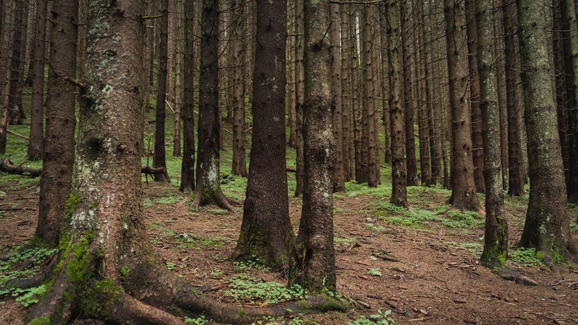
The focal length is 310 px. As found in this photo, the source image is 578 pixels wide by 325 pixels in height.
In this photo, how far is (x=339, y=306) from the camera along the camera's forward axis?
11.2ft

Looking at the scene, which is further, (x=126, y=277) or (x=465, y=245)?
(x=465, y=245)

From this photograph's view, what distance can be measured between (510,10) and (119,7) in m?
15.0

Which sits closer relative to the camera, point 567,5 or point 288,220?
point 288,220

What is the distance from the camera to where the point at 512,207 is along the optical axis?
12422 mm

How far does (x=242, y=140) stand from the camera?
1741cm

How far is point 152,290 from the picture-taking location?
286 cm

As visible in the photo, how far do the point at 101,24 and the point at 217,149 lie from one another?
248 inches

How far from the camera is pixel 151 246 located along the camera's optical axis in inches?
124

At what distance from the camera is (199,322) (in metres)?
2.86

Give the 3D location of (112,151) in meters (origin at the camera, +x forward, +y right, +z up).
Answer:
(2.82, -1.60, 0.10)

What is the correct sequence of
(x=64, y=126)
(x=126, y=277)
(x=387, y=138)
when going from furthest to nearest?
1. (x=387, y=138)
2. (x=64, y=126)
3. (x=126, y=277)

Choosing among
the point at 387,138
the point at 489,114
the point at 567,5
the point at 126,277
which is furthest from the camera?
the point at 387,138

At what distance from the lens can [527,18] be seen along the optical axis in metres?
6.28

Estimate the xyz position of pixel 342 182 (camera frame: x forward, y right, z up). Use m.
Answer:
(14.62, 2.49, -0.94)

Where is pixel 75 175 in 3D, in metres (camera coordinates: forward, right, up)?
(2.81, -1.92, -0.11)

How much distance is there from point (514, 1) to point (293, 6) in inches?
876

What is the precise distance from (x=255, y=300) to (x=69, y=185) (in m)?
3.05

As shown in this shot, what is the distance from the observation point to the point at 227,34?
32.6m

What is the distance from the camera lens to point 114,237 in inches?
108

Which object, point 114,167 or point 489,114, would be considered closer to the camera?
point 114,167

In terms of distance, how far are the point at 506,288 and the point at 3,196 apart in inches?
467

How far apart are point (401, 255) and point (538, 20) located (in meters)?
5.41
